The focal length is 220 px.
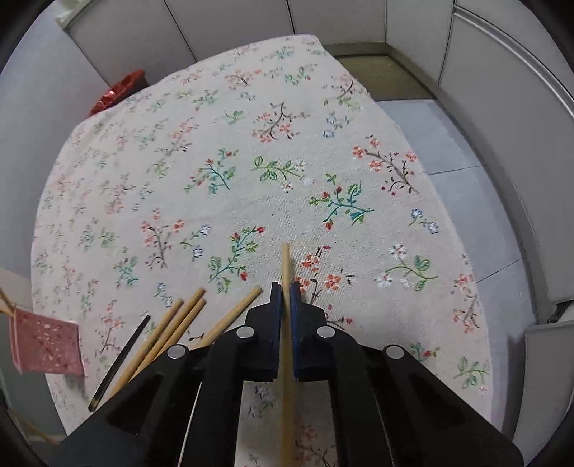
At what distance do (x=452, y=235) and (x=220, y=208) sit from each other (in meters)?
0.171

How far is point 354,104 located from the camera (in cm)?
17.6

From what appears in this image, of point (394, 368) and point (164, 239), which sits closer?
point (394, 368)

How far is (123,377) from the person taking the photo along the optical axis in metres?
0.115

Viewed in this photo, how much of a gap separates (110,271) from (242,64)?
1.020ft

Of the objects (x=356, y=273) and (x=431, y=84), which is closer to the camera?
(x=356, y=273)

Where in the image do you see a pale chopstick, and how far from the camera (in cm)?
(286, 266), 13.3 cm

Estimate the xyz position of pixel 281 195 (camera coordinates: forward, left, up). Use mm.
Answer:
(158, 4, 28)

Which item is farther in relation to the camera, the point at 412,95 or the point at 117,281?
the point at 412,95

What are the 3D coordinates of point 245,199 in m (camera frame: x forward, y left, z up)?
(0.163, 0.031, 0.026)

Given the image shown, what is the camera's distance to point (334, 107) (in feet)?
0.586

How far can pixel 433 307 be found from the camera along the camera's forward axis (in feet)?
0.355

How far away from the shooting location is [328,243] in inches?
5.47

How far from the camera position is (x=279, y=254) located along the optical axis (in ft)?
0.471

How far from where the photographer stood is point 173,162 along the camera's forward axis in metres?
0.195

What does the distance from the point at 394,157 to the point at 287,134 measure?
0.298 feet

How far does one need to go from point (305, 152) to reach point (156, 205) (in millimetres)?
144

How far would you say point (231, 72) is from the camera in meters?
0.237
